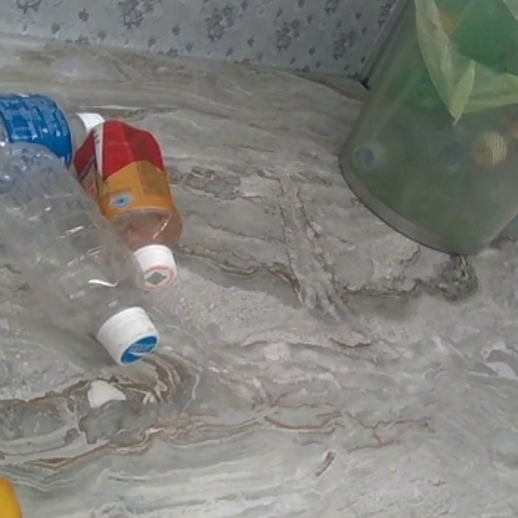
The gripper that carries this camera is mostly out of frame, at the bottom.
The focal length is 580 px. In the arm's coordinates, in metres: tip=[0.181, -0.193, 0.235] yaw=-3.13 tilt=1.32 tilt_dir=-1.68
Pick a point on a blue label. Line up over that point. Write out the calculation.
Blue label: at (33, 120)
Going straight down, the gripper lands: below the picture
Gap right in the picture ~ -0.134 m
Gap up in the picture ~ 0.327 m
Picture right, in the arm's axes = (cos(yaw), sin(yaw)) = (cos(-3.13), sin(-3.13)) = (-1.000, -0.012)
Picture up, in the arm's axes = (-sin(yaw), cos(yaw)) = (0.012, -1.000)
Move = gap right * picture right + gap up * picture up = -0.134 * (-1.000, -0.012) + 0.327 * (0.012, -1.000) = (0.138, -0.325) m
New position = tip + move = (0.181, -0.193) + (0.138, -0.325) = (0.319, -0.518) m
Distance to move = sqrt(0.138**2 + (-0.325)**2) = 0.353 m
Lined up before moving (within 0.02 m)? 0.353 >= 0.02, so no
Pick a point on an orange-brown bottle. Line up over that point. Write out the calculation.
Orange-brown bottle: at (118, 164)
Going straight down, the gripper lands: below the picture
Gap right in the picture ~ -0.070 m
Gap up in the picture ~ 0.317 m
Picture right, in the arm's axes = (cos(yaw), sin(yaw)) = (cos(-3.13), sin(-3.13)) = (-1.000, -0.012)
Picture up, in the arm's axes = (-sin(yaw), cos(yaw)) = (0.012, -1.000)
Move = gap right * picture right + gap up * picture up = -0.070 * (-1.000, -0.012) + 0.317 * (0.012, -1.000) = (0.074, -0.316) m
New position = tip + move = (0.181, -0.193) + (0.074, -0.316) = (0.255, -0.509) m
Distance to move = sqrt(0.074**2 + (-0.316)**2) = 0.325 m
Lined up before moving (within 0.02 m)? 0.325 >= 0.02, so no
